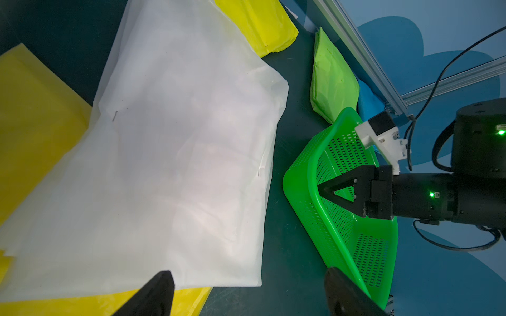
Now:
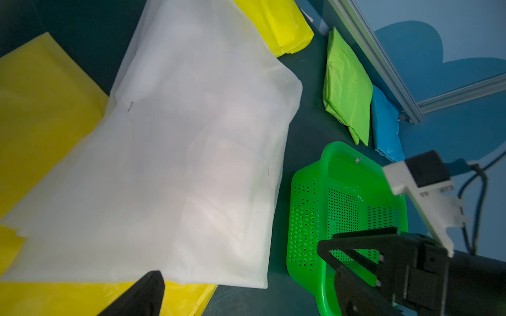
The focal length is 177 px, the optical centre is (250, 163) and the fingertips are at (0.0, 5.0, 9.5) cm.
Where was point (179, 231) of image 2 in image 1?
[172, 238]
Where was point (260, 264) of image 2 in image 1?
[253, 263]
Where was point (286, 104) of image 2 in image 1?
[273, 104]
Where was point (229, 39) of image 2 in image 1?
[212, 41]
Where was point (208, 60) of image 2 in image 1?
[192, 64]
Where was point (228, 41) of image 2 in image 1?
[211, 44]
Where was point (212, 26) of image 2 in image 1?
[194, 29]
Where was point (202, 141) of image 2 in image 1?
[189, 147]
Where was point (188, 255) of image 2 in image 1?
[182, 260]
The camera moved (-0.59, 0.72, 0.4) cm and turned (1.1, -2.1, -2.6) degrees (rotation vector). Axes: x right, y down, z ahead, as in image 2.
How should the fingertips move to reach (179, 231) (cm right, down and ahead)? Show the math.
Same point in image 1: (172, 238)
Lens distortion: small
Without the rotation = (172, 238) rotated by (-1.1, 2.1, 2.6) degrees = (176, 237)
Disparity in y = 237 - 231 = 6 px, too small to triangulate
Depth ≈ 17.9 cm
Right of the camera ≈ -7.2 cm
Down from the camera ≈ 6.5 cm
From the fingertips = (right, down, depth) - fingertips = (-7.2, 6.5, 17.9) - (0.0, 5.0, 9.5) = (-7.2, 1.5, 8.4) cm
Would closing now pinch that exact spot? no
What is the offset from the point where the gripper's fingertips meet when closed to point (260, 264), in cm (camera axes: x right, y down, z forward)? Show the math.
Same point in image 1: (253, 263)
Lens distortion: small
Without the rotation = (253, 263) rotated by (-1.1, 2.1, 2.6) degrees = (255, 268)
Disparity in x = 255 - 260 = -5 px, too small to triangulate
Depth ≈ 24.2 cm
Right of the camera ≈ 1.4 cm
Down from the camera ≈ 12.9 cm
From the fingertips = (right, down, depth) - fingertips = (1.4, 12.9, 24.2) - (0.0, 5.0, 9.5) = (1.4, 7.9, 14.7) cm
Would closing now pinch that exact spot? no
